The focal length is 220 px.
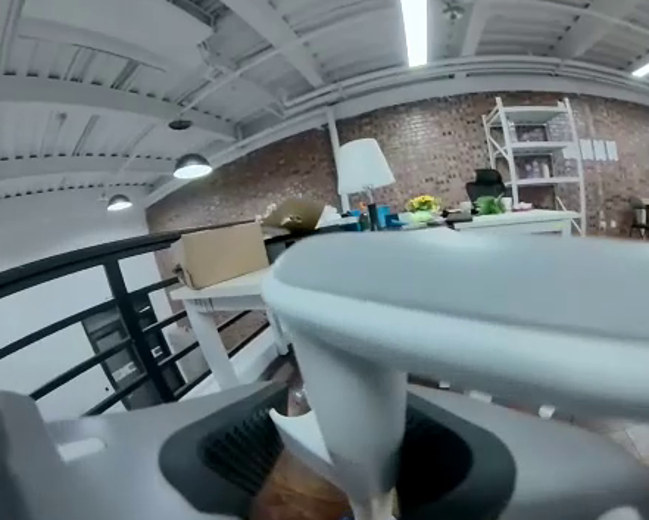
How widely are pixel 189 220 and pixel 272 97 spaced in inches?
133.17

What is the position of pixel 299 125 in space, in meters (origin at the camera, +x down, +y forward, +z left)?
(-2.173, 3.328, 0.421)

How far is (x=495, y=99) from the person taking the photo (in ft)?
7.35

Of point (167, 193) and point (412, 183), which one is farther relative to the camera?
point (167, 193)

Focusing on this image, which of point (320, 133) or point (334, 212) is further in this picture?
point (320, 133)

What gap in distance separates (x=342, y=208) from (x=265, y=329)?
2363mm

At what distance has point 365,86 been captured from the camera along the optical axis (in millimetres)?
2540

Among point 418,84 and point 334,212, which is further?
point 418,84

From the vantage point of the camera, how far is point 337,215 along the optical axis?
53.43 inches

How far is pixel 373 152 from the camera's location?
74.1 cm

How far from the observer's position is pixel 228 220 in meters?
4.28

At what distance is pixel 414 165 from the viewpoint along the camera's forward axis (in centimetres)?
289.4

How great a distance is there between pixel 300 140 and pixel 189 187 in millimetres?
2894

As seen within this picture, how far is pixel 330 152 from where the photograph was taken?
10.798 feet

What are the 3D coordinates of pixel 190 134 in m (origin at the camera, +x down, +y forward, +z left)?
(-2.350, 3.564, 2.513)

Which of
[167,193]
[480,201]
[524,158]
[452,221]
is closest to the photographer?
[452,221]

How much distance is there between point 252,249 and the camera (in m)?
0.62

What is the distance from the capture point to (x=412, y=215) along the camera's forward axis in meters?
1.29

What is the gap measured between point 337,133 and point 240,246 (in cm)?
323.3

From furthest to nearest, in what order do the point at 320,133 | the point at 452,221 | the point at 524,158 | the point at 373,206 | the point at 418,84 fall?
the point at 320,133, the point at 418,84, the point at 524,158, the point at 452,221, the point at 373,206

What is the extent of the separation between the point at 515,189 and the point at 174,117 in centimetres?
441.3

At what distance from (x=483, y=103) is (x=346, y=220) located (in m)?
3.10

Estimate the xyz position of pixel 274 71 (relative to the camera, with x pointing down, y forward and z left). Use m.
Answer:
(-2.496, 2.444, 0.686)
